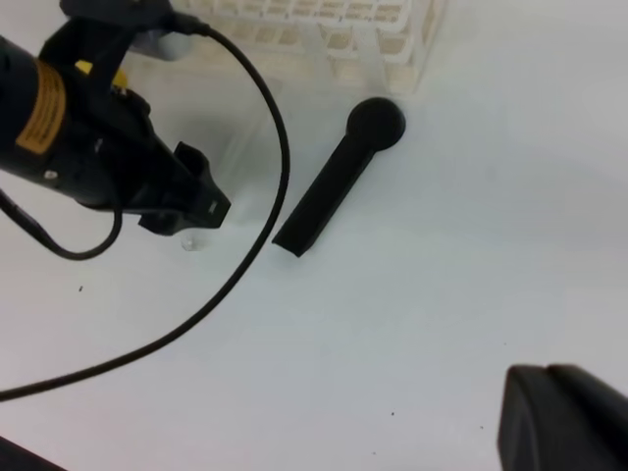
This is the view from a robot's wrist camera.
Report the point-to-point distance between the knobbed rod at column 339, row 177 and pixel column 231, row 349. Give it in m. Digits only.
0.143
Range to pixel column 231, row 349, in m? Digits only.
0.408
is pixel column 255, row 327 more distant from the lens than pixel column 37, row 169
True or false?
true
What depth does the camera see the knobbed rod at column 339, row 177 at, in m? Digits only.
0.426
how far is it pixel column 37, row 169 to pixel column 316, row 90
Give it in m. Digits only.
0.240
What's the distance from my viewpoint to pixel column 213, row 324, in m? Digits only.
0.418
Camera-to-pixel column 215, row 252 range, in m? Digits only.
0.438
